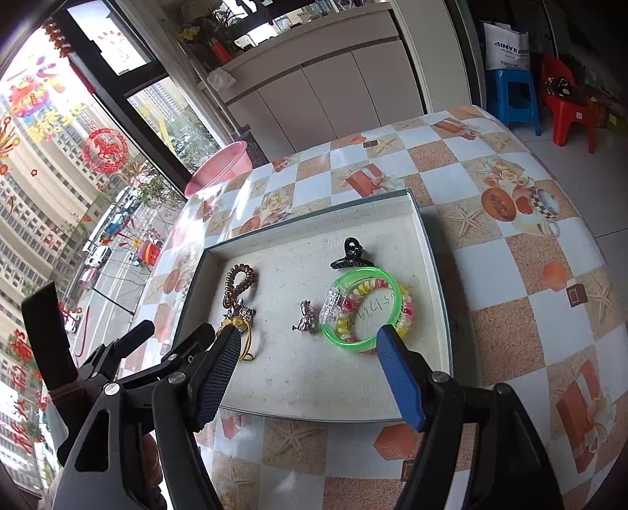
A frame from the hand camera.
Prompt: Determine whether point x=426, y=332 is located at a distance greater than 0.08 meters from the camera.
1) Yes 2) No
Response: 1)

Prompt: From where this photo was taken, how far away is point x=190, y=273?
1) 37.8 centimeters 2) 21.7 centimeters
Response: 1)

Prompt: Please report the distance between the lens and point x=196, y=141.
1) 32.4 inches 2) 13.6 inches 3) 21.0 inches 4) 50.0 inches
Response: 4)

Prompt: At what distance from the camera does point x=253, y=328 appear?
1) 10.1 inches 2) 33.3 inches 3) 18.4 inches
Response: 1)

